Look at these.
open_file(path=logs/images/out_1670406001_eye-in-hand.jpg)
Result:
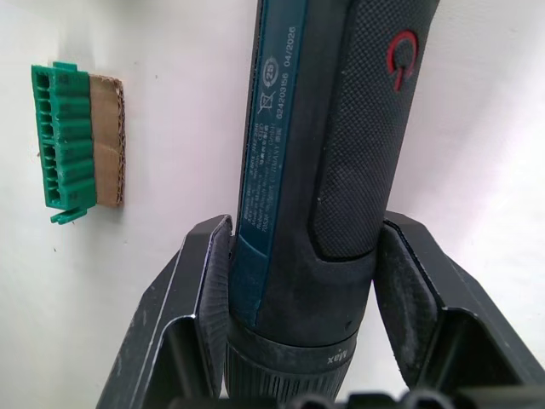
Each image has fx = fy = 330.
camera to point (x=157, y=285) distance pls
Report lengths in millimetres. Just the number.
68
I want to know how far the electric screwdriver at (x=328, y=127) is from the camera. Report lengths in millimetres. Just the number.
66
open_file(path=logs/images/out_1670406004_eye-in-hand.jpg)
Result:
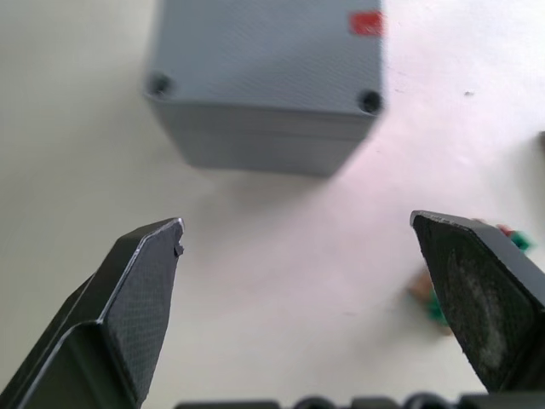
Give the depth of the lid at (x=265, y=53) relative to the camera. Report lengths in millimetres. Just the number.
101
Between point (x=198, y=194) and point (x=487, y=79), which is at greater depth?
point (x=487, y=79)
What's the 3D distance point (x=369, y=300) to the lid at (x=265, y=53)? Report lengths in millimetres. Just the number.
103
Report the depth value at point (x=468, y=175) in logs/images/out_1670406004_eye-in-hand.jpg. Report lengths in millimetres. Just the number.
154
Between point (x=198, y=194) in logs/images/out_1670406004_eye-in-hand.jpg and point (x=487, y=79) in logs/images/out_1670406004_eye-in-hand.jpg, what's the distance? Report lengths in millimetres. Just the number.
156
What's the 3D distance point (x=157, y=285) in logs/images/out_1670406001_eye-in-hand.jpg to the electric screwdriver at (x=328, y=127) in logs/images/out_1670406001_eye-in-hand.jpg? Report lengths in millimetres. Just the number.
47
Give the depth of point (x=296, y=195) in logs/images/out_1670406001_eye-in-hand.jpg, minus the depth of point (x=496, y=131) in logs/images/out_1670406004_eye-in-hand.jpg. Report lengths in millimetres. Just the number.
-89
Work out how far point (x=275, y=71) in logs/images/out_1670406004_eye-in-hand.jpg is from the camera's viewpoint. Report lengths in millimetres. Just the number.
99
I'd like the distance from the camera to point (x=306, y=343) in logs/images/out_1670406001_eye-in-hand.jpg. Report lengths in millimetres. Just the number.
83
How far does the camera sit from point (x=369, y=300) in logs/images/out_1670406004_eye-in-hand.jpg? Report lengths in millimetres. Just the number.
138
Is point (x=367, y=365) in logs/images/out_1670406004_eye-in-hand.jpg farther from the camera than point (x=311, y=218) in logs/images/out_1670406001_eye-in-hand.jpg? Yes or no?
Yes.
